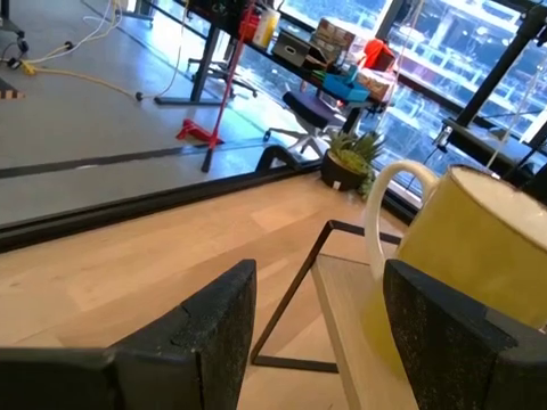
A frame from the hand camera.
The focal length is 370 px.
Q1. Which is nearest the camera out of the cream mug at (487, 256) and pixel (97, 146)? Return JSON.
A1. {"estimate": "cream mug at (487, 256)"}

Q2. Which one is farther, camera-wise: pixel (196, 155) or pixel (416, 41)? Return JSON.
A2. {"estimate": "pixel (416, 41)"}

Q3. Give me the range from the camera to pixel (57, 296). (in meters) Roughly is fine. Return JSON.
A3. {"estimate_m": 0.3}

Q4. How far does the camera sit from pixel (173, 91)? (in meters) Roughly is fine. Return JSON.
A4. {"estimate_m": 3.2}

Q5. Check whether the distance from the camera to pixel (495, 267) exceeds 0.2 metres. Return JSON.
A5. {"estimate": false}

